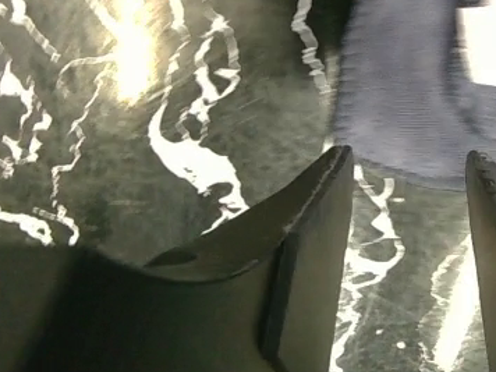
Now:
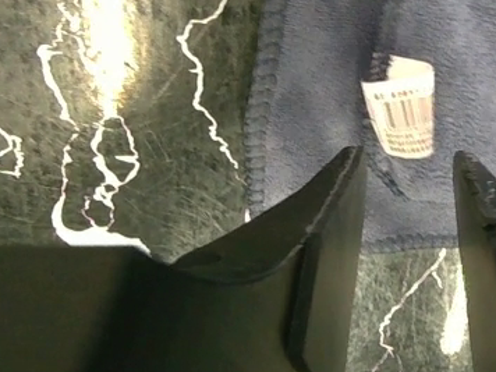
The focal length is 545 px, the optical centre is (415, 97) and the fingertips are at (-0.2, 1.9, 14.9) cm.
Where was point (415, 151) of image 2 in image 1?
out of view
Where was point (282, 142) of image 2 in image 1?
[375, 67]
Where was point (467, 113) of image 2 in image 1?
out of view
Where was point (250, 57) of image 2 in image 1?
out of view
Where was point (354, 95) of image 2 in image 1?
[448, 26]
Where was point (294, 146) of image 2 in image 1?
[386, 72]
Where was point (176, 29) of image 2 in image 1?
out of view
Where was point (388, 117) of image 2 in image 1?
[479, 47]
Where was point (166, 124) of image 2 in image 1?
[268, 42]
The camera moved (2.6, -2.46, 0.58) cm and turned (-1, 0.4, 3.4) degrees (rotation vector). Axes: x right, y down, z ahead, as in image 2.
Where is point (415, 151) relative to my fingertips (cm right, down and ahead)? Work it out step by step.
Match in image 1: out of view, so can't triangulate
Depth by eye ~ 15.6 cm
Right of the camera = (x - centre x) * depth / focal length = (415 - 415) * 15.6 / 545 = 0.0 cm
Down from the camera = (y - centre y) * depth / focal length = (151 - 97) * 15.6 / 545 = 1.5 cm
From the fingertips = (right, down, depth) - fingertips = (0.0, 1.5, 15.6) - (-0.2, 1.9, 14.9) = (0.2, -0.4, 0.7) cm
If I closed now, would that point be between the fingertips? maybe
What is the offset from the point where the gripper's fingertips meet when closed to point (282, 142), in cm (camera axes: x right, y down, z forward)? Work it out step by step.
Match in image 1: (375, 67)
Lens distortion: small
With the camera's turn undone = (375, 67) rotated by (1, -0.4, -3.4) degrees = (369, 60)
Shift in x = 369 - 282 = 87 px
Pixels from centre = 369 - 415 = -46 px
Depth = (focal length * move right - pixels from centre * move ahead) / shift = (545 * 2.6 - (-46) * 0.58) / 87 = (1417 - (-26.68)) / 87 = 1443.68 / 87 = 16.6 cm
Right of the camera = (x - centre x) * depth / focal length = (282 - 415) * 16.6 / 545 = -4.1 cm
Down from the camera = (y - centre y) * depth / focal length = (142 - 97) * 16.6 / 545 = 1.4 cm
From the fingertips = (right, down, depth) - fingertips = (-4.1, 1.4, 16.6) - (-0.2, 1.9, 14.9) = (-3.9, -0.5, 1.7) cm
If I closed now, would that point be between the fingertips? no
